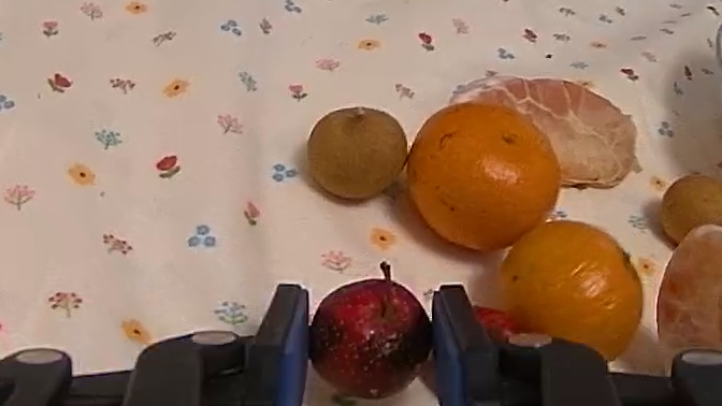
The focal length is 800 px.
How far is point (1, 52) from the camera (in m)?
0.228
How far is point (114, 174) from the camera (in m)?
0.206
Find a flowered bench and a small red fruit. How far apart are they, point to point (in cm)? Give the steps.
Flowered bench: pixel (8, 0), depth ≈ 24.8 cm
Small red fruit: pixel (370, 338), depth ≈ 13.7 cm
Gap across the image ≈ 14.6 cm
Depth gap = 24.8 − 13.7 = 11.1 cm
Straight-line distance = √(gap across the image² + depth gap²) = √(14.6² + 11.1²) = 18.3 cm
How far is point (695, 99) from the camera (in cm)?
33.7
